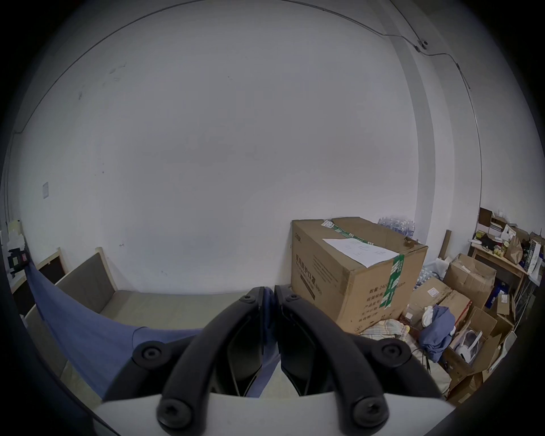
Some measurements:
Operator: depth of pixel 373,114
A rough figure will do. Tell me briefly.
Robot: Pixel 373,114 appears at a camera distance of 94 cm.
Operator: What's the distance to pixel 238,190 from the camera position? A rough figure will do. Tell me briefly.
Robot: Measured from the camera, pixel 238,190 is 92 cm away.
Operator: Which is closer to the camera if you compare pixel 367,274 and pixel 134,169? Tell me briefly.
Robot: Of pixel 367,274 and pixel 134,169, the one in front from the camera's view is pixel 367,274.
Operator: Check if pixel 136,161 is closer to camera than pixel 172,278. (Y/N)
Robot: Y.
